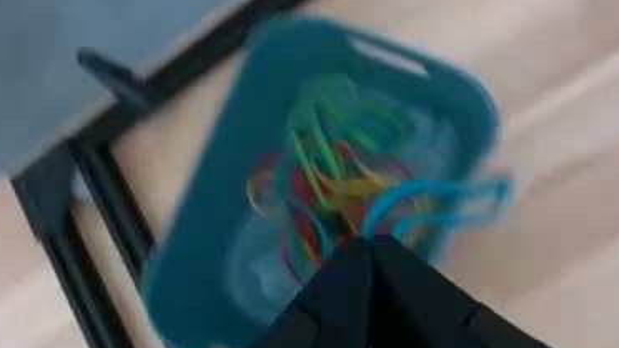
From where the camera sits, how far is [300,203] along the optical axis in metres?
0.361

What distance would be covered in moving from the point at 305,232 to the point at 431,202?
0.277 feet

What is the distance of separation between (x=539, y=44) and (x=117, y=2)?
1.176m

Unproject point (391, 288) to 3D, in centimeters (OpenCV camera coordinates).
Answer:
(1.2, 1.7, 8.2)

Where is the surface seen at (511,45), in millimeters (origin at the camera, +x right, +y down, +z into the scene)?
(128, -81, 341)

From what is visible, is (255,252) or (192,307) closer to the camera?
(192,307)

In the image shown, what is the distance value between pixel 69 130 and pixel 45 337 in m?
0.161

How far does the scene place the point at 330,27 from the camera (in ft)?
0.966

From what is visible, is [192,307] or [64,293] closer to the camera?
[192,307]

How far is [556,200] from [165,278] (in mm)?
239

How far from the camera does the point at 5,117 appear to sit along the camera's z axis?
134.3 centimetres

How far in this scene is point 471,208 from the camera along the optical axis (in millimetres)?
340

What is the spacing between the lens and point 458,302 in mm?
75

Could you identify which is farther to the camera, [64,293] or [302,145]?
[64,293]

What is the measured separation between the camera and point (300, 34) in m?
0.309

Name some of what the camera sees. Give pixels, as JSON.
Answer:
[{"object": "blue rubber band", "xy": [390, 220]}]

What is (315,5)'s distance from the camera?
0.376 m

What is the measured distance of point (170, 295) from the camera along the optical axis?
0.323 meters
